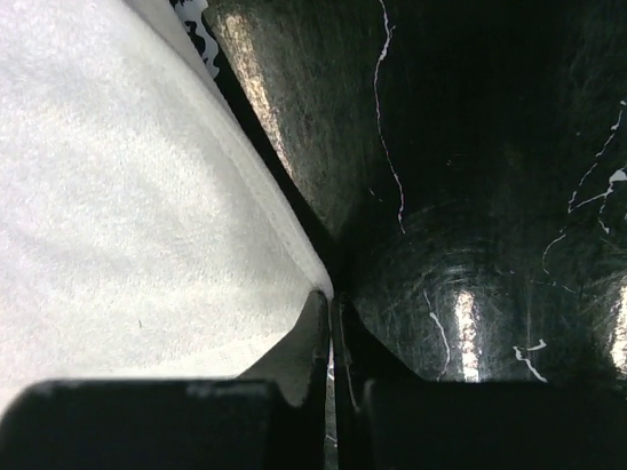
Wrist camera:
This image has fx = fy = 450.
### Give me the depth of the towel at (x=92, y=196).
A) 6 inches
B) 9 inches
A)

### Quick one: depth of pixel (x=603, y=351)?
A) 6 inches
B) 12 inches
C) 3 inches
A)

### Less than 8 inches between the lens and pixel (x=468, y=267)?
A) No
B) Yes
B)

